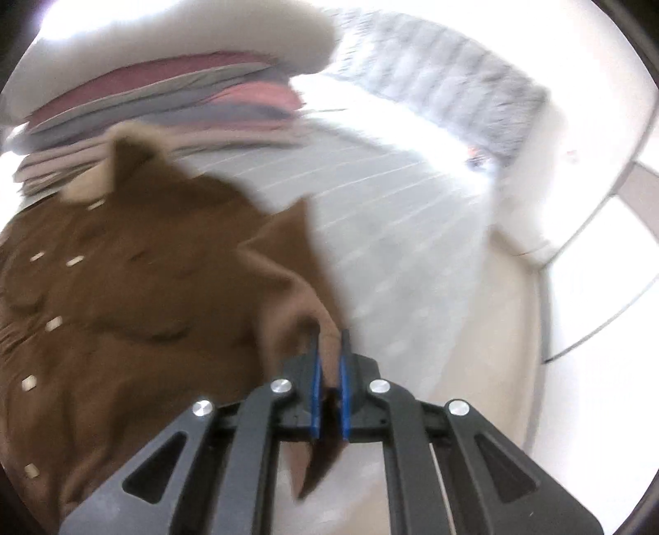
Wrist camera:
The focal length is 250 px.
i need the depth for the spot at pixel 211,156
19.0 inches

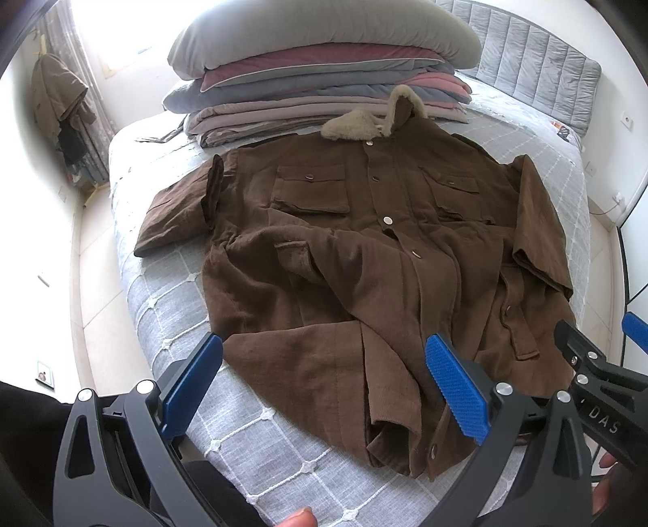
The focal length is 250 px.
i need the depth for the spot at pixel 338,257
11.0 inches

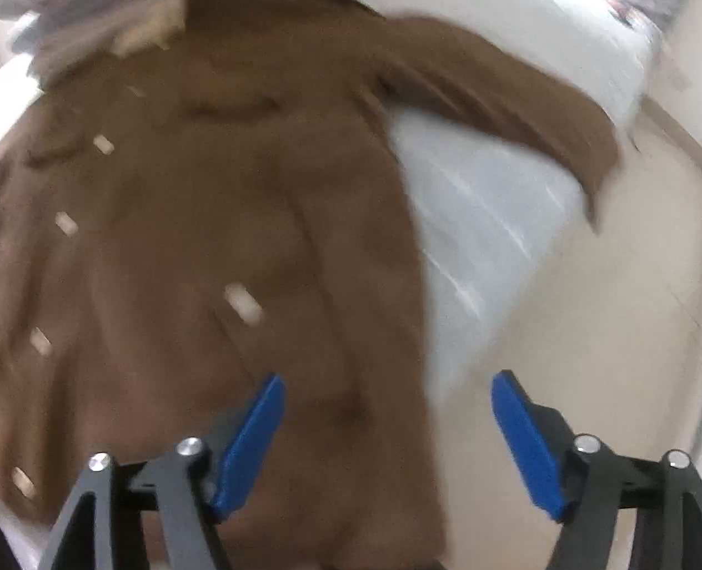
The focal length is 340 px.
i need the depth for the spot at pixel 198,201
9.8 inches

